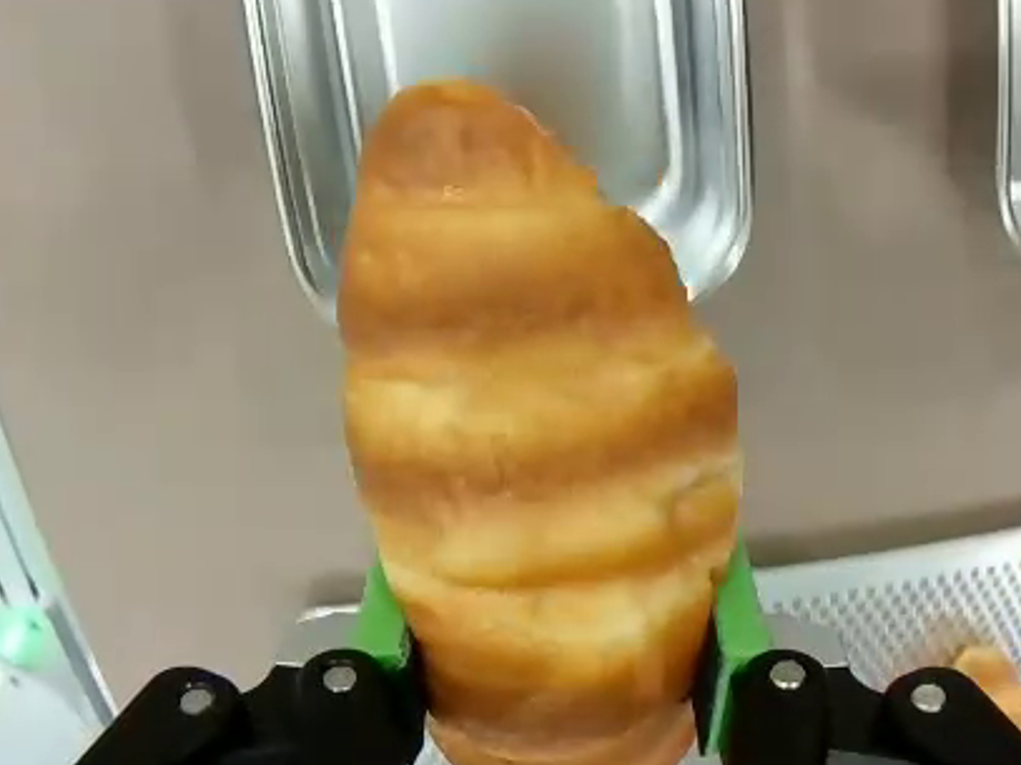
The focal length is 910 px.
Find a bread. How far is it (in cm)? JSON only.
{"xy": [543, 397], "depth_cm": 10.4}
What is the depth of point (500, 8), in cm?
27.3
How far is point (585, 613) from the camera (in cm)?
10.5
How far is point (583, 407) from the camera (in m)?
0.10
